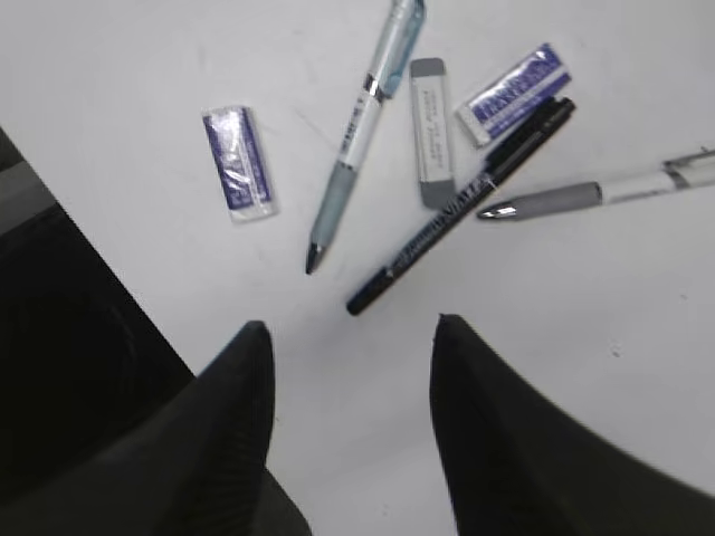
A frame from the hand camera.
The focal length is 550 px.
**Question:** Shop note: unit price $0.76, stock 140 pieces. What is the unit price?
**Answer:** $0.76

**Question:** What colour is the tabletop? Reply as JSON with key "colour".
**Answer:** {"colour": "white"}

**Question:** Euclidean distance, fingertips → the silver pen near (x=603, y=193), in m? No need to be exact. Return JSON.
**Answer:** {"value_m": 0.18}

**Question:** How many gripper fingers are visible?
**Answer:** Two fingers

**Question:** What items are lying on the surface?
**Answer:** Pens, a black marker and erasers

